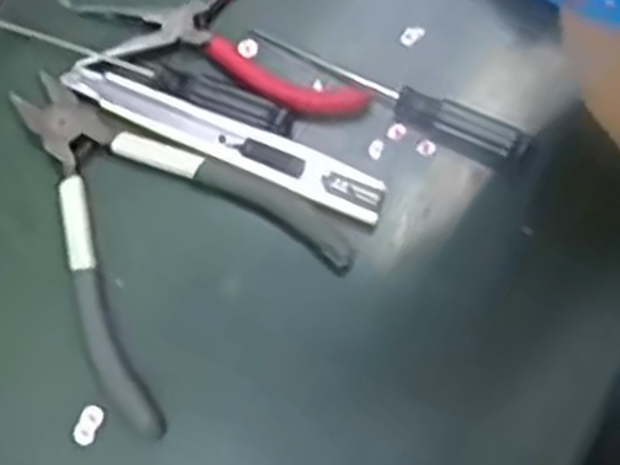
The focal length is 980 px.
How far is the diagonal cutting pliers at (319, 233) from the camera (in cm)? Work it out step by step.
Opposite edges: (39, 74), (157, 437)
Actual span parallel to the image plane ~ 15.4 cm
Span in the image = sqrt((157 - 39)**2 + (437 - 74)**2) = 382 px
Distance = focal length * actual span / span in the image = 980 * 15.4 / 382 = 39.5 cm
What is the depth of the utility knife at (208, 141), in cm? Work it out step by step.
Opposite edges: (72, 71), (382, 206)
Actual span parallel to the image plane ~ 13.9 cm
Span in the image = sqrt((382 - 72)**2 + (206 - 71)**2) = 338 px
Distance = focal length * actual span / span in the image = 980 * 13.9 / 338 = 40.3 cm
